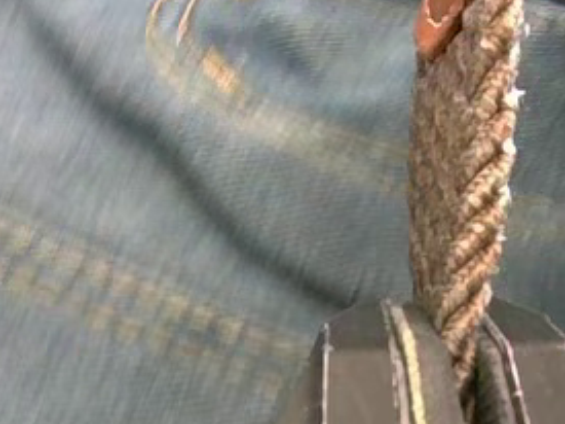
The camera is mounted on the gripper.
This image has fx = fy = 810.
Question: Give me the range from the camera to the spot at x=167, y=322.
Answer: 13.2cm.

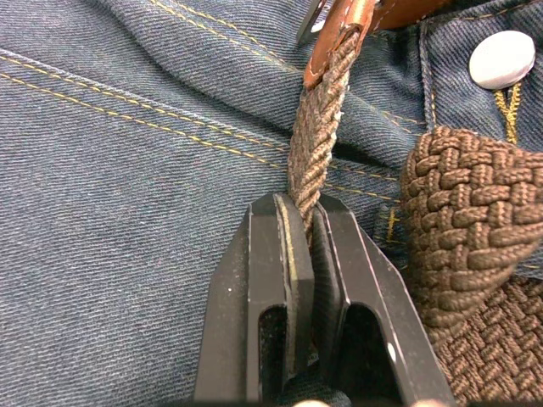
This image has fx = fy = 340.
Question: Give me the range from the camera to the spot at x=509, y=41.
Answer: 10.5cm.

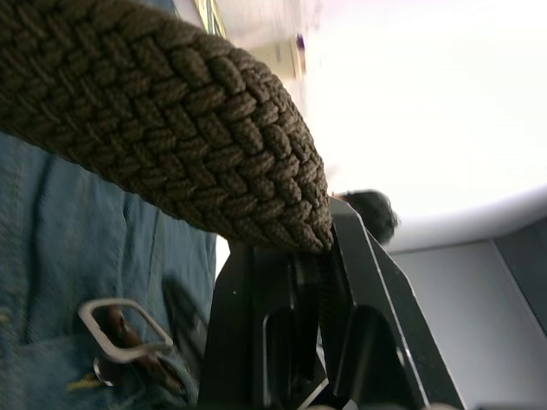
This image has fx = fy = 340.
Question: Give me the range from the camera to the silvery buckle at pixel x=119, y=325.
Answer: 19.1cm.

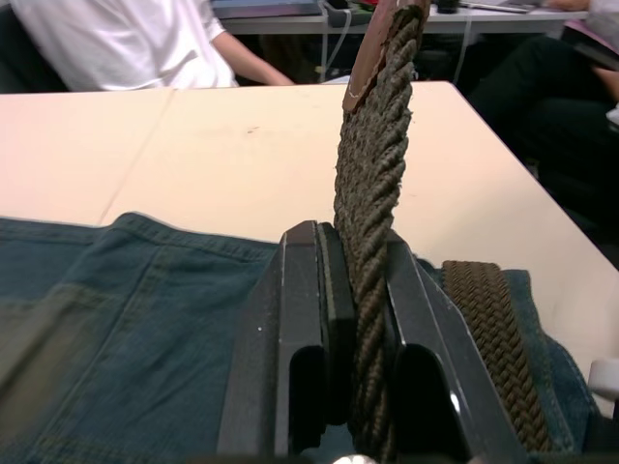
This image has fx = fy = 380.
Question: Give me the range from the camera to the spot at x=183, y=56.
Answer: 80.7cm.

